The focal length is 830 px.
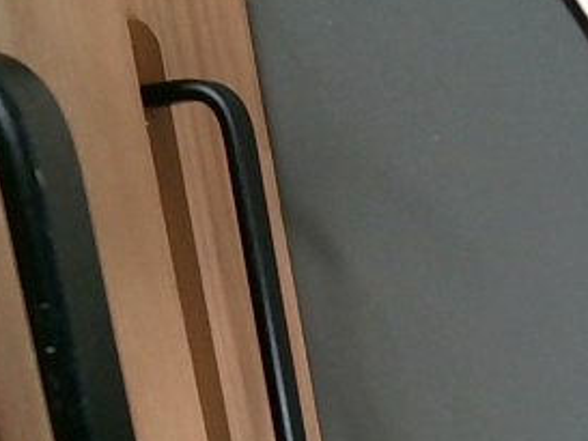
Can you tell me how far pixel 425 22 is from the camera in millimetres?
375

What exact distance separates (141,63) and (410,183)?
0.16m

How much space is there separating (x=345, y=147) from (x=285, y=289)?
7.4 centimetres

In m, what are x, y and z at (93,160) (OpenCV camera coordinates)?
(-0.054, -0.016, 0.236)

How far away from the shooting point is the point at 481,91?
1.222 ft

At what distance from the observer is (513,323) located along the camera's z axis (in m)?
0.38

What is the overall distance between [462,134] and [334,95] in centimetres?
6.2

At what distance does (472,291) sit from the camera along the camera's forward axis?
1.269ft

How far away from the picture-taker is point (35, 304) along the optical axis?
0.14m

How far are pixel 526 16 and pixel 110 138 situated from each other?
0.674ft

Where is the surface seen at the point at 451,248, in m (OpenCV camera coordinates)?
(0.075, 0.013, 0.387)

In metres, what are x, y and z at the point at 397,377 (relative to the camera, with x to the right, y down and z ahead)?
(0.051, 0.078, 0.404)

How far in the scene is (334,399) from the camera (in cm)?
41.5

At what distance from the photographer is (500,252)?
14.98 inches

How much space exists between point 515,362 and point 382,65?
0.504 ft

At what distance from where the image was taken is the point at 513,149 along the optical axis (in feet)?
1.22

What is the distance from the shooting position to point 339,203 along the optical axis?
39.9 cm
